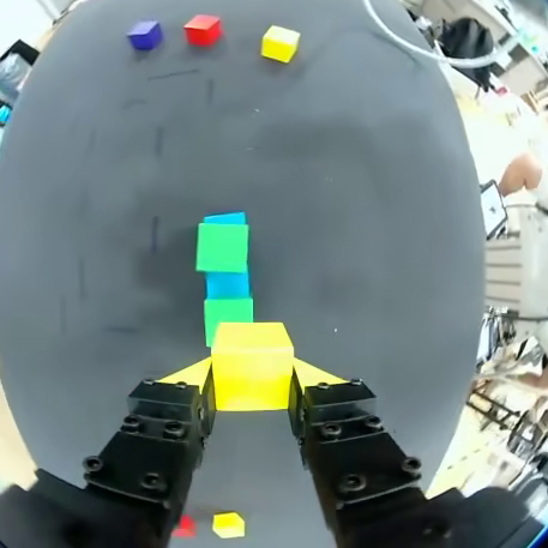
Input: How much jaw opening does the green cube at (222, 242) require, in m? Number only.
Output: 0.031
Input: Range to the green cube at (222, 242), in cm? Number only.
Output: 15.2
